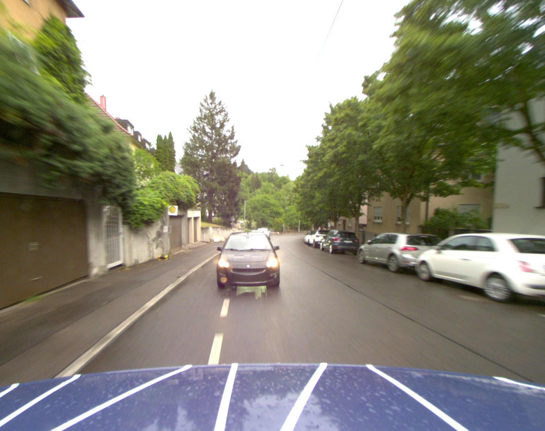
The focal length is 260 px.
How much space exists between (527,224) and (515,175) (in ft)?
6.98

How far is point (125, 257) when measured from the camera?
8621 millimetres

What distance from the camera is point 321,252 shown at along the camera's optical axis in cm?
1967

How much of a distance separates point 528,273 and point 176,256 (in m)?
13.8

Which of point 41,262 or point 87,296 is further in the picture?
point 87,296

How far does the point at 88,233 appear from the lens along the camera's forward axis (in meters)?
6.51

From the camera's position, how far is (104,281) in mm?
7067

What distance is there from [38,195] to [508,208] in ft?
55.5

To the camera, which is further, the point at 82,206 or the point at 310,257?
the point at 310,257

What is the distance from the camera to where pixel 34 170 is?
3960 mm

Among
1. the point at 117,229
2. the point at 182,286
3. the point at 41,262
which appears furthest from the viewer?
the point at 117,229

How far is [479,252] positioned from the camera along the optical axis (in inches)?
269

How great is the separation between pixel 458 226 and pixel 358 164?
9.04 m

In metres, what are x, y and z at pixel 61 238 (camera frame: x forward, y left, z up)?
(5.55, 5.04, -0.54)

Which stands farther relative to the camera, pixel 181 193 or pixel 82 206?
pixel 181 193

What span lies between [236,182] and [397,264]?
33350mm

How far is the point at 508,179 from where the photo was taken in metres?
13.3

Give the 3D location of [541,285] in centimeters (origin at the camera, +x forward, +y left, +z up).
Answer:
(574, -499, -136)

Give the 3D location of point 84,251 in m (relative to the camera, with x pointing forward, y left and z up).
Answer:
(6.34, 5.09, -0.97)

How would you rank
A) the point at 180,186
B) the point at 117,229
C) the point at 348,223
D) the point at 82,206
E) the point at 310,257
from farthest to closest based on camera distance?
1. the point at 348,223
2. the point at 310,257
3. the point at 180,186
4. the point at 117,229
5. the point at 82,206

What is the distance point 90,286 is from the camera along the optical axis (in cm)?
649

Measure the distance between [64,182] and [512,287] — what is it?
8.99 meters

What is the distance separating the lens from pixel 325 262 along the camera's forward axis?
13.5 meters
